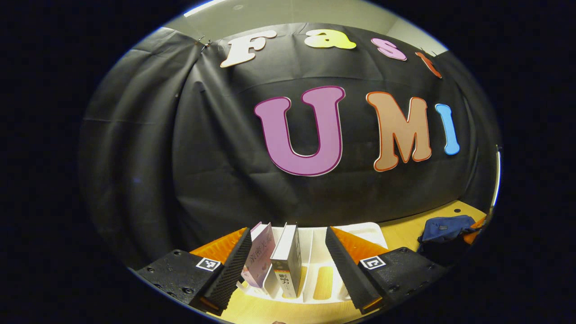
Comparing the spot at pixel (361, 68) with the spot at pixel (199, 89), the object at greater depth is the spot at pixel (199, 89).
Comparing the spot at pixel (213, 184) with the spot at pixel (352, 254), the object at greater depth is the spot at pixel (213, 184).
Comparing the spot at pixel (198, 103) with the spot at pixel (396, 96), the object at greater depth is the spot at pixel (198, 103).
